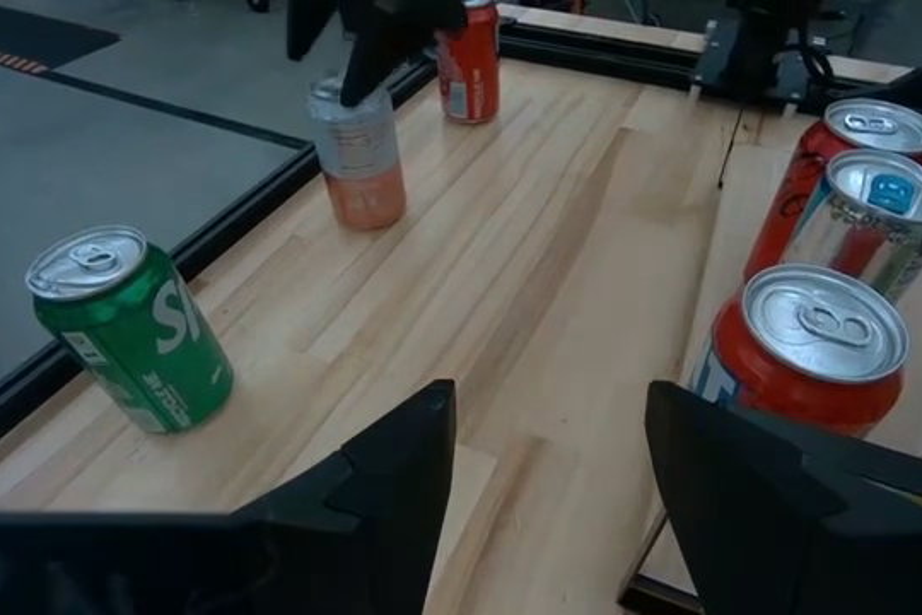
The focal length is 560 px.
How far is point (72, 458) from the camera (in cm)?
33.6
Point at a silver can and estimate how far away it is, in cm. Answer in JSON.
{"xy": [883, 210], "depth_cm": 21.6}
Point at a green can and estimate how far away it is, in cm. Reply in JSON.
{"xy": [116, 310], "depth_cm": 27.3}
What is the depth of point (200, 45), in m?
2.792
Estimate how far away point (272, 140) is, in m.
2.150
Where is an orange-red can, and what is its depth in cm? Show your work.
Position in the image: (465, 48)
Endpoints: (437, 61), (497, 61)
Size in the image = 497 − 437 = 60 px
True size ≈ 6.2 cm
Depth = focal length × true size ÷ size in the image = 560 × 6.2 ÷ 60 = 57.9 cm
